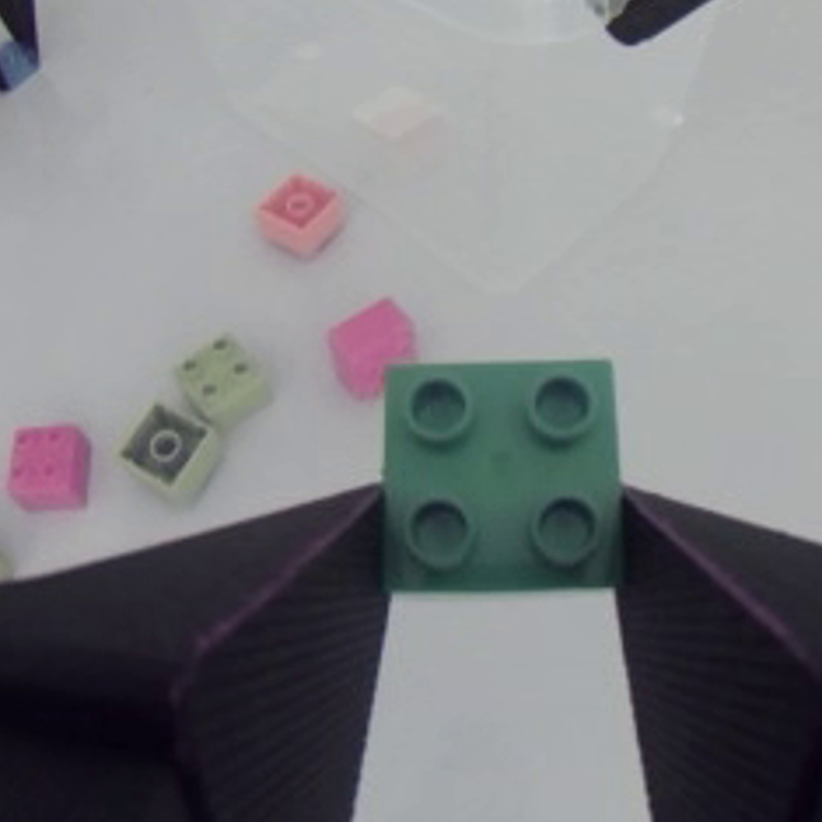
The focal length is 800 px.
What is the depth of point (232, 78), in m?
0.429
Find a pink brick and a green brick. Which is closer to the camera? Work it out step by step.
Pink brick: at (372, 341), depth ≈ 32.0 cm
Green brick: at (501, 477), depth ≈ 10.1 cm
Depths: 10.1 < 32.0
Closer: green brick
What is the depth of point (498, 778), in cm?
24.2
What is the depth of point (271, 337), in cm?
35.5
